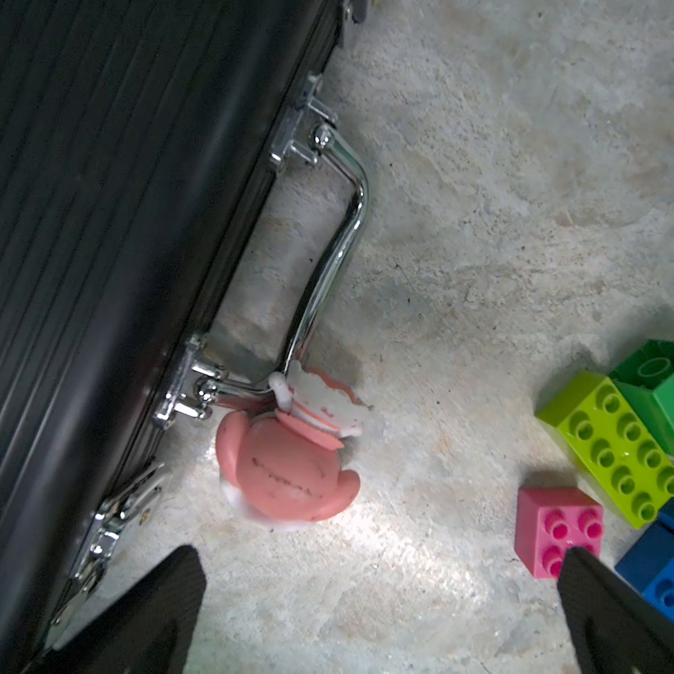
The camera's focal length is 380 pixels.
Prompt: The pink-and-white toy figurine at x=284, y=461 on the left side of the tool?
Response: Yes

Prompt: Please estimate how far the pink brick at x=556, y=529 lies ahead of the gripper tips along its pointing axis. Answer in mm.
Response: It's 52 mm.

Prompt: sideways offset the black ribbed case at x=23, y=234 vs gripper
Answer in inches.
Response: It's 3.6 in to the left.

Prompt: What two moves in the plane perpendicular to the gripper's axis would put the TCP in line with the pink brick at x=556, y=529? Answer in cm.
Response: The in-plane displacement from the gripper axis to the pink brick at x=556, y=529 amounts to 7.8 cm to the right and 5.5 cm down.

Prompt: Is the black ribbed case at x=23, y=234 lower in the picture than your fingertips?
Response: No.

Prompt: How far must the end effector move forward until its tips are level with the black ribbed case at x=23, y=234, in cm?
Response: 3.5 cm or so.

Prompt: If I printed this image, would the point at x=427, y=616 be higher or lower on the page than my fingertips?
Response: The point at x=427, y=616 is lower in the image.

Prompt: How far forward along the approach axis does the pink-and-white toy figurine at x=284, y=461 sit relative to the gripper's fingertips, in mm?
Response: Roughly 41 mm.

